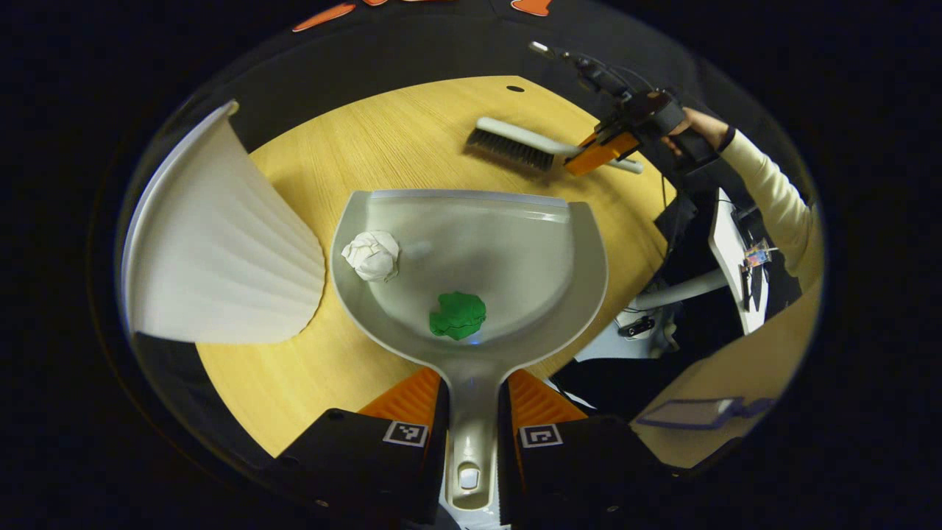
1. Check whether the green scrap at (458, 315) measures more than 3.1 inches from side to side.
Nope
2. If you stretched a string from the green scrap at (458, 315) straight to the grey dustpan at (515, 243), how long would it be?
Roughly 2.8 inches in a straight line.
3. What's the z-distance of the crumpled white paper ball at (373, 255) from the camera?
Around 5.7 inches.
4. Could you estimate how far the grey dustpan at (515, 243) is from the camera?
Close to 6.6 inches.
5. How far away does the green scrap at (458, 315) sit from the point where this was shot?
Somewhere near 5.9 inches.
